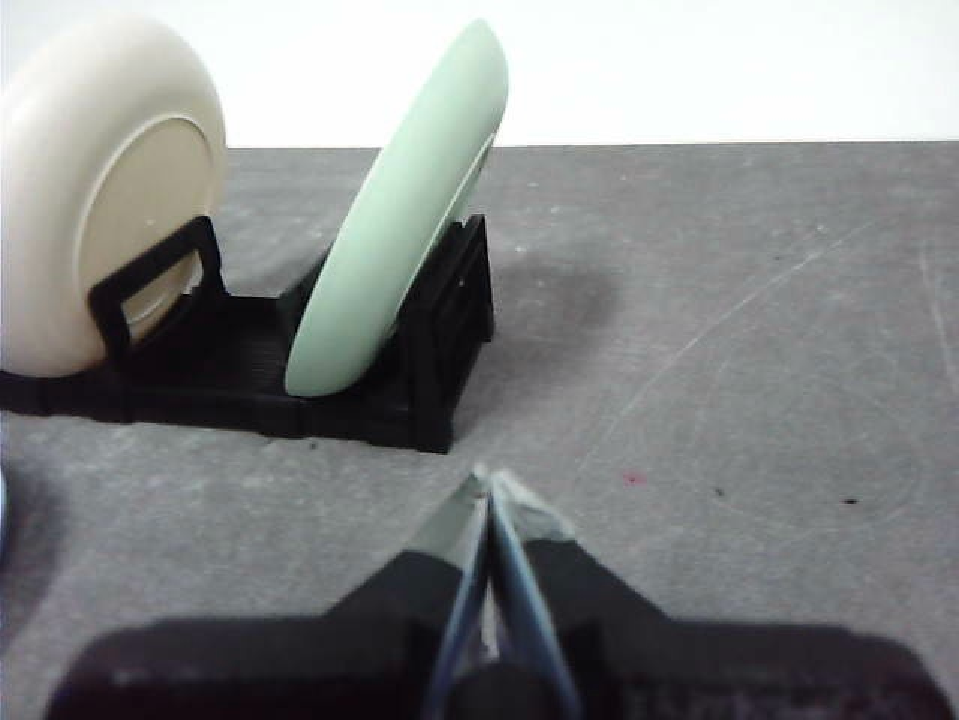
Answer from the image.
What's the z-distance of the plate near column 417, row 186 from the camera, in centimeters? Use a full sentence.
From the lens, the plate near column 417, row 186 is about 25.0 cm away.
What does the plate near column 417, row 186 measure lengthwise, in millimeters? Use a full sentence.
The true length of the plate near column 417, row 186, not its pixel size, is 172 mm.
